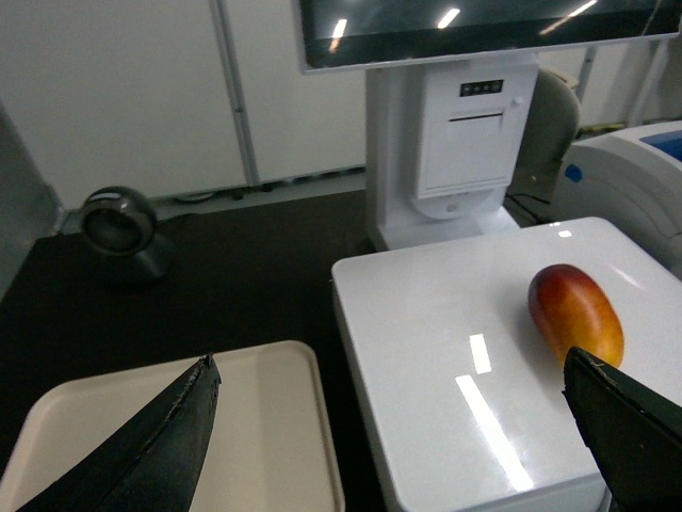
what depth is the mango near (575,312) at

35.2 cm.

